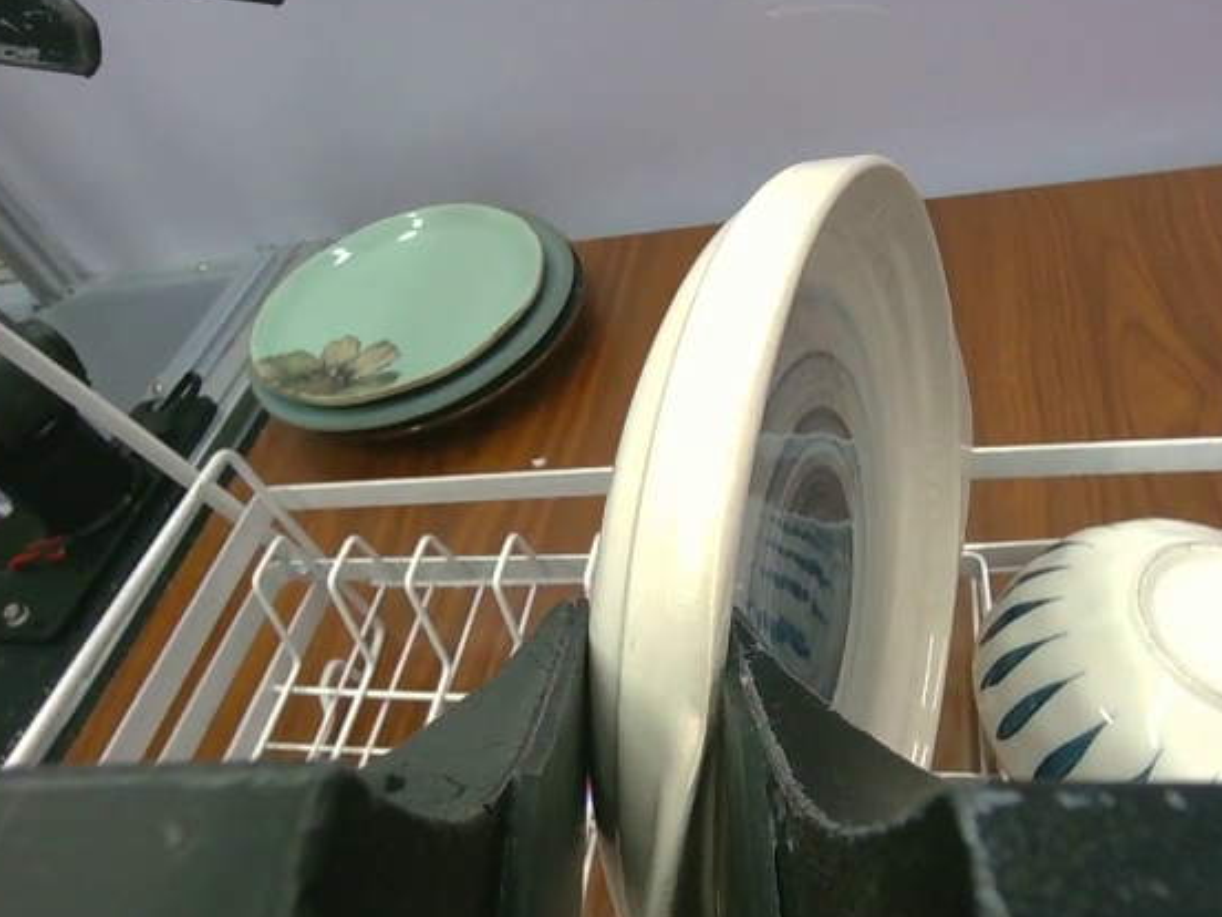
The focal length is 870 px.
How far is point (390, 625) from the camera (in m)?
0.447
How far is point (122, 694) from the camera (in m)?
0.465
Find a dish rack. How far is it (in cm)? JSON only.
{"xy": [339, 656], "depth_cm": 44.1}
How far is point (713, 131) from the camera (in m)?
0.599
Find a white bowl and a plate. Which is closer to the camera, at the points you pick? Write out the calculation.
White bowl: at (1156, 650), depth ~ 22.9 cm
Plate: at (384, 313), depth ~ 57.1 cm
Comparison: 22.9 < 57.1
Answer: white bowl
